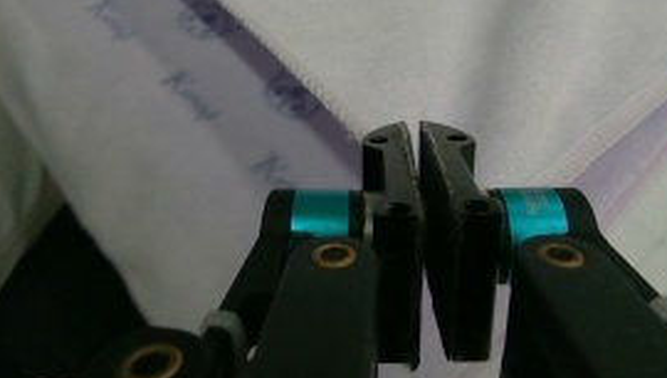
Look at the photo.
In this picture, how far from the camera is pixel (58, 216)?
37.6 cm

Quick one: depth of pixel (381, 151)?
9.6 cm

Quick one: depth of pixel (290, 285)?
6.5 cm

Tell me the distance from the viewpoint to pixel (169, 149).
17.7 cm

